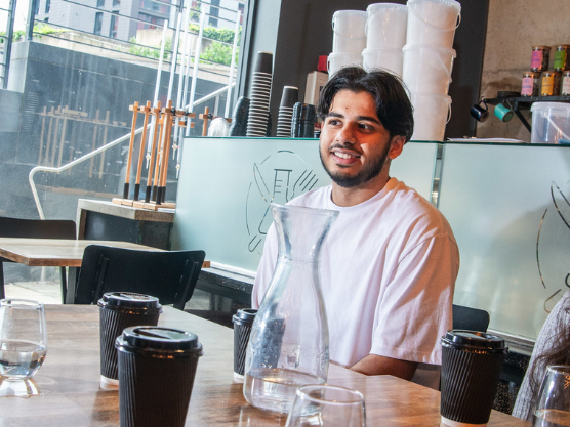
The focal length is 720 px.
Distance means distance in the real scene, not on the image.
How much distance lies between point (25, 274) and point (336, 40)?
1.83m

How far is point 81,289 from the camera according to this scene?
2.14 metres

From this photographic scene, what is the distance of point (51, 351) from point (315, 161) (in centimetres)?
175

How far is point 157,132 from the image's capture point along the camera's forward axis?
3.54 m

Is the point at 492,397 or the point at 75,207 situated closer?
the point at 492,397

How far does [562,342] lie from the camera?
4.71 ft

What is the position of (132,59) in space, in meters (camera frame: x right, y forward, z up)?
(-0.79, 3.68, 0.80)

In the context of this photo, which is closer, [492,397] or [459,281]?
[492,397]

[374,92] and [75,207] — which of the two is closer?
[374,92]

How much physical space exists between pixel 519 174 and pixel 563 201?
0.16m

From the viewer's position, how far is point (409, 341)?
1640 millimetres

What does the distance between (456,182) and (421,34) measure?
2.79 ft

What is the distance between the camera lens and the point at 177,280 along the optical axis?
2401 mm

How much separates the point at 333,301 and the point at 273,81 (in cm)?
222

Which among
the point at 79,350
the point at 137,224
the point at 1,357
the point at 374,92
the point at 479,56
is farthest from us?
the point at 479,56

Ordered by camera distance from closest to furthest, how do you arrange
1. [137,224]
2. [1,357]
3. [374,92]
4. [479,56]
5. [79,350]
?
[1,357], [79,350], [374,92], [137,224], [479,56]

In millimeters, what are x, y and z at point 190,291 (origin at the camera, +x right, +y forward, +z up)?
(-332, 2510, -272)

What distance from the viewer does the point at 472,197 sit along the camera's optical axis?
7.23 feet

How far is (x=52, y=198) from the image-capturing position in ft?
11.6

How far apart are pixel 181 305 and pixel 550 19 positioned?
3.37m

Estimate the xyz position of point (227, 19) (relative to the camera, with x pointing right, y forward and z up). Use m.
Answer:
(-0.33, 4.00, 1.09)

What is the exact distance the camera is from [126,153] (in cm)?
372

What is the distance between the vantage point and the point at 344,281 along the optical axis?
6.17 feet
